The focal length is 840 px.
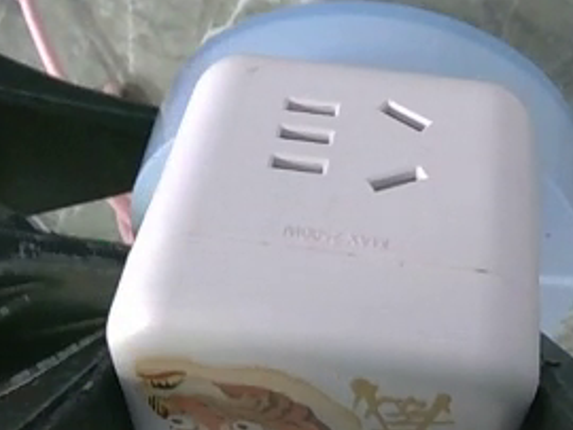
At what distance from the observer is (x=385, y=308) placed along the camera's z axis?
10.4 cm

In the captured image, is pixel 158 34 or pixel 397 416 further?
pixel 158 34

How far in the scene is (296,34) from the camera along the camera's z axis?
6.61 inches

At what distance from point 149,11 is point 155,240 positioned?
300mm

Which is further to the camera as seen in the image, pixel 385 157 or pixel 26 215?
pixel 26 215

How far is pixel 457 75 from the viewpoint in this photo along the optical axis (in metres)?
0.164

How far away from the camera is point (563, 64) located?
0.812ft

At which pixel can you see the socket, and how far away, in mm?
(340, 257), 109 mm

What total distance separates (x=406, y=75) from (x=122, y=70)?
31.4cm

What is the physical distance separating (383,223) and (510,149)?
1.04 inches

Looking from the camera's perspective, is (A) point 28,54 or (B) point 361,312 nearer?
(B) point 361,312

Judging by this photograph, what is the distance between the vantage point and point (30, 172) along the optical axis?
0.707 feet

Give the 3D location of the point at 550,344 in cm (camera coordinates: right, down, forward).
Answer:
(3.9, 1.9, 12.0)

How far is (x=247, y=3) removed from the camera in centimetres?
34.1

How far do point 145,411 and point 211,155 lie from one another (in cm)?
3.8

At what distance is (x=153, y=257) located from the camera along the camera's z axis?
0.364ft

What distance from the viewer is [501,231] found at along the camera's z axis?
0.113 meters

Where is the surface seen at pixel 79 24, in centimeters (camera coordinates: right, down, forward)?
(-10.6, -9.9, 44.2)
